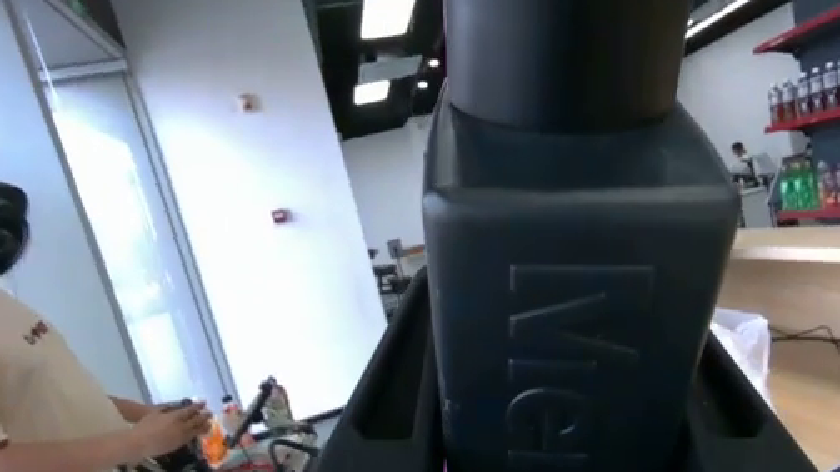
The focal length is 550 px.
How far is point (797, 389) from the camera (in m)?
0.687
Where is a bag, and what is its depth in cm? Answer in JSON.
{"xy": [739, 327], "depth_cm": 64.3}
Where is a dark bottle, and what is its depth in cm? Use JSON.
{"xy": [579, 187], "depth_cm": 5.6}
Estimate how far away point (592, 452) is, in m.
0.076
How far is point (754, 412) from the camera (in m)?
0.082
